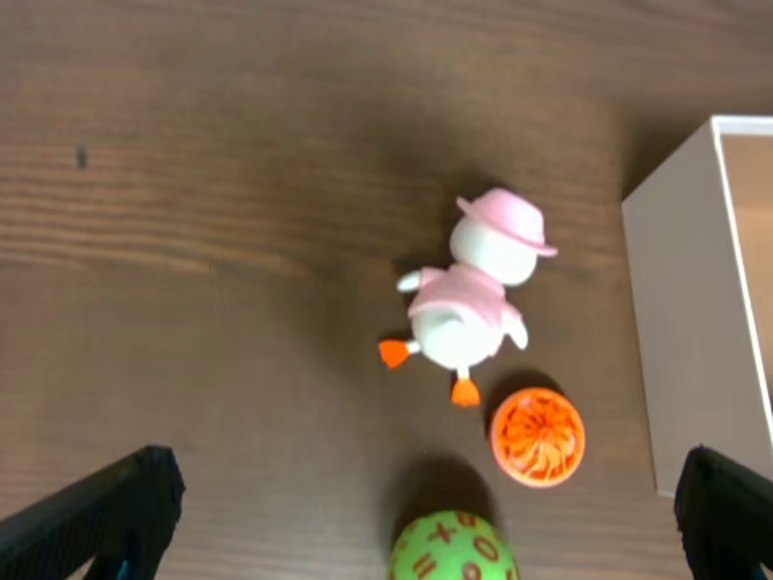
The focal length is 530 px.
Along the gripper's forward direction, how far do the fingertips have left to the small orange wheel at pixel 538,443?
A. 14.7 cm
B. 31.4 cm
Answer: A. 14.7 cm
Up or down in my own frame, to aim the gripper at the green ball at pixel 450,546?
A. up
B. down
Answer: B. down
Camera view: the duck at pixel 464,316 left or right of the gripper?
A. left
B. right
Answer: B. right
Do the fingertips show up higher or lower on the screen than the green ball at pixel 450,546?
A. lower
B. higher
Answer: B. higher
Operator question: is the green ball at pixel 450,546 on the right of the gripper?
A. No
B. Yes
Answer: B. Yes
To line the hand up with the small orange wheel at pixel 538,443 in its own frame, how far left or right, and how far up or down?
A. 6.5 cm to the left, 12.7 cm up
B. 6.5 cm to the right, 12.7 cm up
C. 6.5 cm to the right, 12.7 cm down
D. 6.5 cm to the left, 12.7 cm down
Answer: C. 6.5 cm to the right, 12.7 cm down
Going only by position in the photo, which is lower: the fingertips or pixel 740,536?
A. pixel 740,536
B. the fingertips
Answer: A. pixel 740,536
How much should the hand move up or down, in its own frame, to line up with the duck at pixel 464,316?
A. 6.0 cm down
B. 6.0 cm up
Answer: A. 6.0 cm down
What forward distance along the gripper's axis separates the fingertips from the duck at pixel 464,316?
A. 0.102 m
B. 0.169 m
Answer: B. 0.169 m
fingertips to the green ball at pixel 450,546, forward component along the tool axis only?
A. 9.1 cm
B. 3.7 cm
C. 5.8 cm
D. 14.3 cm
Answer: A. 9.1 cm
